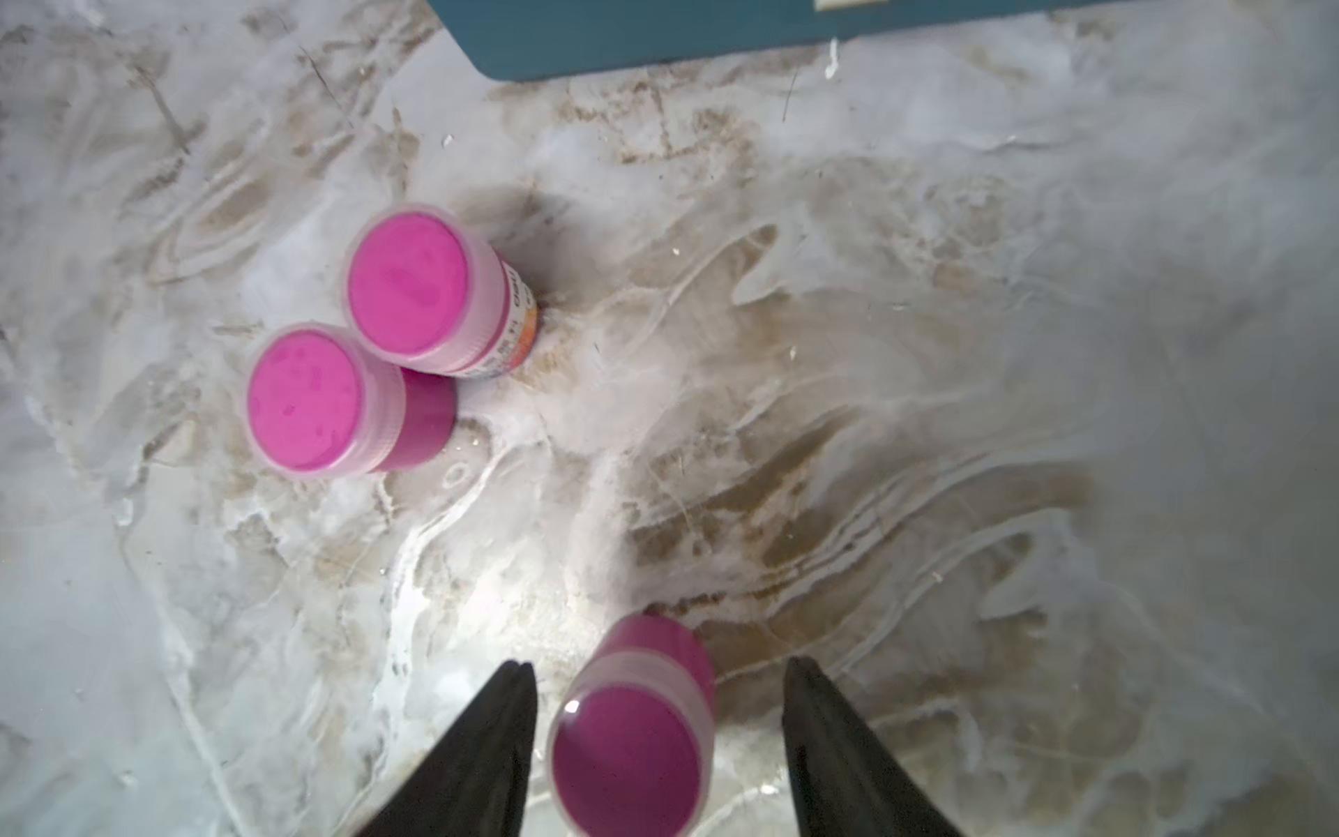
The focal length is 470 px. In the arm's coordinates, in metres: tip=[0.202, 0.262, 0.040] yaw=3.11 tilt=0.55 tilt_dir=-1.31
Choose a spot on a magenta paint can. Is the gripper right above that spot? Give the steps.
Magenta paint can: at (341, 413)
Going straight down, the gripper lands at: (663, 683)
Gap right in the picture ≈ -0.071 m
Gap up in the picture ≈ 0.051 m
Picture right, in the arm's axes = (cos(yaw), sin(yaw)) = (cos(3.11), sin(3.11)) = (-1.000, 0.032)
Picture up, in the arm's axes = (-sin(yaw), cos(yaw)) = (-0.032, -1.000)
Move = gap right × picture right + gap up × picture up = -0.071 × (-1.000, 0.032) + 0.051 × (-0.032, -1.000) = (0.069, -0.053) m
New position = tip + move = (0.202, 0.262) + (0.069, -0.053) = (0.271, 0.209) m
Length of the move = √(0.069² + (-0.053)²) = 0.087 m
Lined up (within 0.02 m)? 0.087 ≥ 0.02, so no
